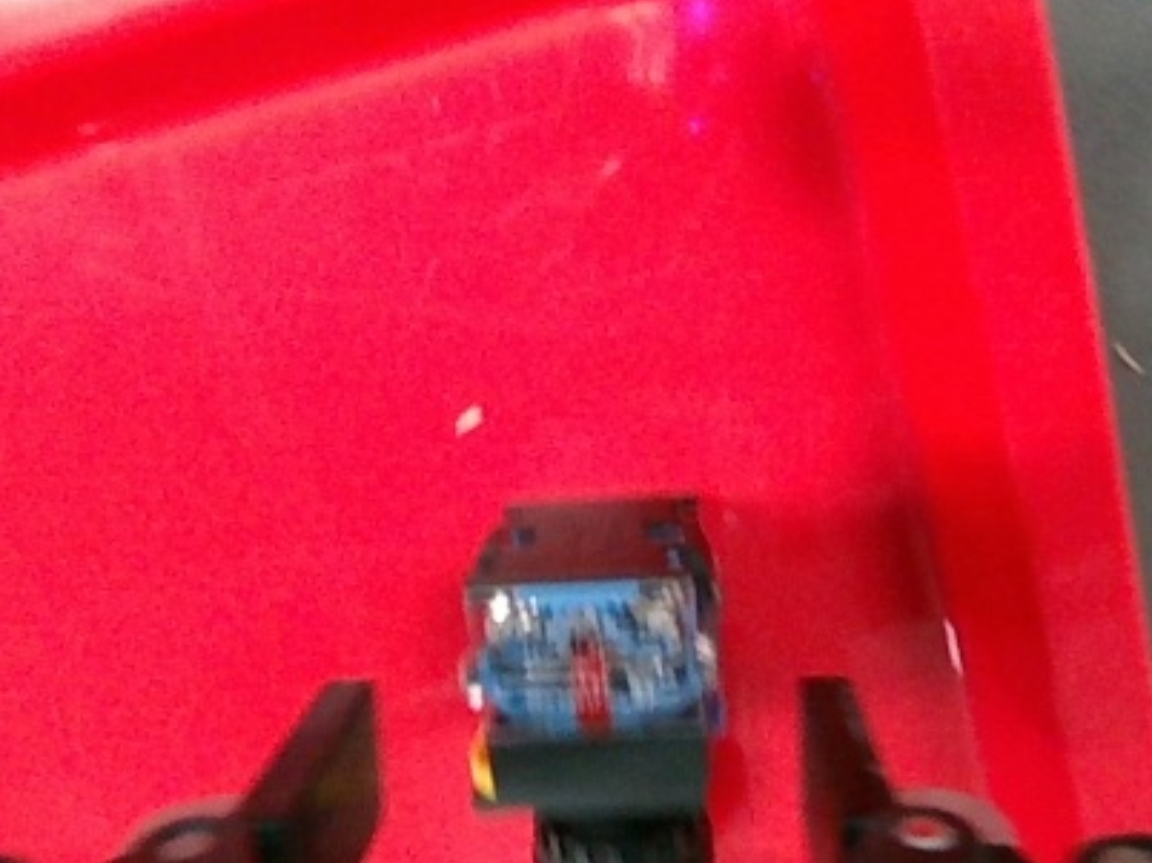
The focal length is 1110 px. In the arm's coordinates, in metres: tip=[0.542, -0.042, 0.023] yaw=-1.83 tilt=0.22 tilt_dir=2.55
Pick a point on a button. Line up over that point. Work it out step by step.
Button: pixel (594, 649)
Spot straight below the gripper: (589, 779)
Gap right in the picture ≈ 0.002 m
Gap up in the picture ≈ 0.025 m
Picture right, in the arm's axes = (cos(yaw), sin(yaw)) = (cos(-1.83), sin(-1.83)) = (-0.256, -0.967)
Picture up, in the arm's axes = (-sin(yaw), cos(yaw)) = (0.967, -0.256)
Move = gap right * picture right + gap up * picture up = 0.002 * (-0.256, -0.967) + 0.025 * (0.967, -0.256) = (0.024, -0.008) m
Target = tip + move = (0.542, -0.042) + (0.024, -0.008) = (0.566, -0.050) m
Distance to move = sqrt(0.024^2 + (-0.008)^2) = 0.025 m
Lined up to begin with (within 0.02 m)? 0.025 >= 0.02, so no
